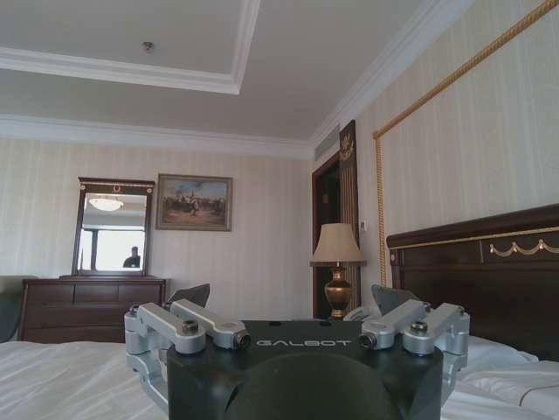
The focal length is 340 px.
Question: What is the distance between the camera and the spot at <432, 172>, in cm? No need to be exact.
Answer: It's roughly 192 cm from the lens.

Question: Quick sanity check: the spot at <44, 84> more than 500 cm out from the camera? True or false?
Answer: false

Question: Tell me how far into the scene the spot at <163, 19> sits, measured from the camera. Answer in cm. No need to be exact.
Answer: About 227 cm.

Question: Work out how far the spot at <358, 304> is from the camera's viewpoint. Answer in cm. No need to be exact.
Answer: Estimated at 273 cm.

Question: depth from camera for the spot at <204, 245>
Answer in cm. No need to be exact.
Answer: Close to 368 cm.

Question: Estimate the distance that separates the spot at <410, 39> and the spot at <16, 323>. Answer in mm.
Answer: roughly 3857 mm

